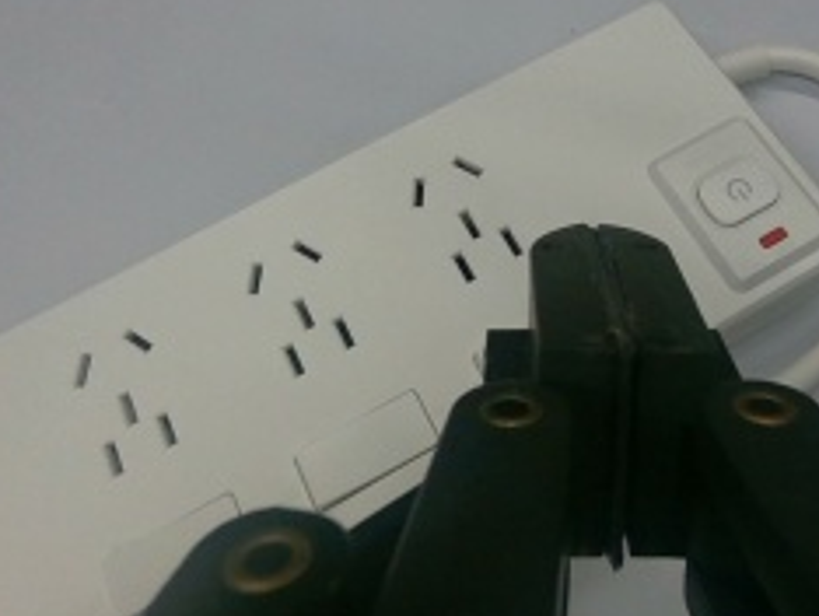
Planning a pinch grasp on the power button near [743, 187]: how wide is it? 1.7cm.
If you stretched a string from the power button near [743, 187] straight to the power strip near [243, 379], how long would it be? 12.3cm.
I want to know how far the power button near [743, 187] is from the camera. 17.8cm.
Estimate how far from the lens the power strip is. 17.1cm.
